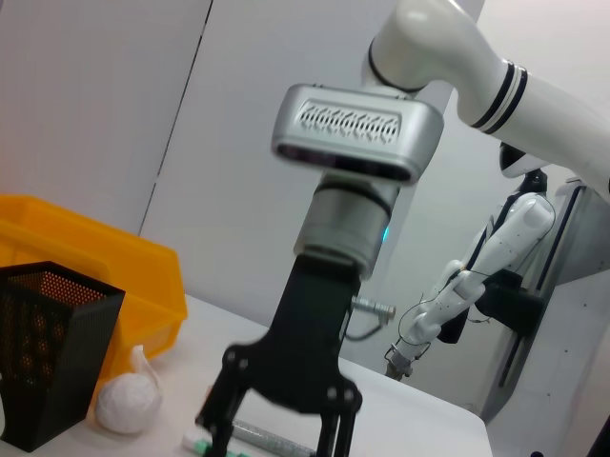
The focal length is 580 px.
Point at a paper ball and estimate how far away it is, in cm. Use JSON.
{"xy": [127, 401], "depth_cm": 46.5}
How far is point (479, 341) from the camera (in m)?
2.305
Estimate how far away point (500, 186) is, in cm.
242.3
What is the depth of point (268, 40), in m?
0.904
